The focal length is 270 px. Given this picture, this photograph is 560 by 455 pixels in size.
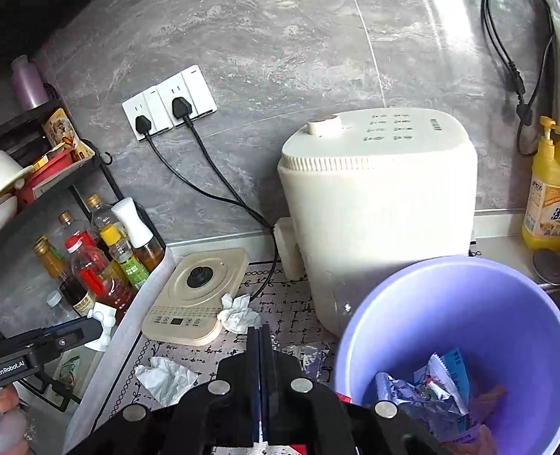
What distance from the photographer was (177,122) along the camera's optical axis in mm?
430

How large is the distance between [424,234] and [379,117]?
15.5 cm

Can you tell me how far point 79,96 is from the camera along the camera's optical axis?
0.412m

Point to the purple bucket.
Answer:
[521,313]

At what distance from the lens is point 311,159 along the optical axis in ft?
0.724

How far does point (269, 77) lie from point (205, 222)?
31.9cm

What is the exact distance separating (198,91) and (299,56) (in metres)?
0.167

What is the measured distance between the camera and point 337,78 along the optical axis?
0.358m

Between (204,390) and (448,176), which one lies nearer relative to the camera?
(204,390)

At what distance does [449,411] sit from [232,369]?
0.209 metres

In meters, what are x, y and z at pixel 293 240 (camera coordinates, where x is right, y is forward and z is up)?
(0.020, 0.395, -0.018)

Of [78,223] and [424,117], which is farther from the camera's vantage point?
[78,223]

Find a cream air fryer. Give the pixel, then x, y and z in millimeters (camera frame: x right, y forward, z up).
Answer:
(379,206), at (80, 209, 18)

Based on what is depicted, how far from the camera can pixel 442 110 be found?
0.343 metres

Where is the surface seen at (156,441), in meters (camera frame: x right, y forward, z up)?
(-0.034, 0.054, -0.061)

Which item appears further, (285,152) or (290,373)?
(285,152)

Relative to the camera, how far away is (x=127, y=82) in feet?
1.298

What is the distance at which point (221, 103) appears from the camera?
1.339 feet

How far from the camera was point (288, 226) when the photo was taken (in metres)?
0.387
